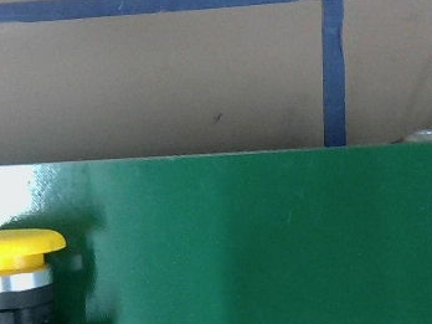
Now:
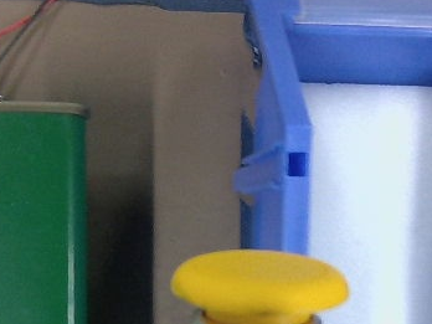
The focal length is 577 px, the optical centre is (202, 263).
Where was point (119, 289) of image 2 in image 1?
out of view
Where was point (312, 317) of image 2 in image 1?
moved
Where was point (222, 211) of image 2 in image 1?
out of view
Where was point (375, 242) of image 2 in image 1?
out of view
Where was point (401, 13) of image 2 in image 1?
out of view
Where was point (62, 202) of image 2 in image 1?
out of view
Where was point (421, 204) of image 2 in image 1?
out of view
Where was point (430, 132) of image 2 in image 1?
out of view
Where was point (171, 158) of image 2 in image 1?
out of view
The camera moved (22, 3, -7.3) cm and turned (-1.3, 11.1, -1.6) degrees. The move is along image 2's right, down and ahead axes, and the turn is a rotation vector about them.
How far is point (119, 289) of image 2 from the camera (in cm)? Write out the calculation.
Same point in image 1: out of view, so can't triangulate
Depth by eye ~ 37.8 cm
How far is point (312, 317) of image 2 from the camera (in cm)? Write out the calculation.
Same point in image 1: it moved, so can't triangulate
Depth by eye ~ 13.9 cm
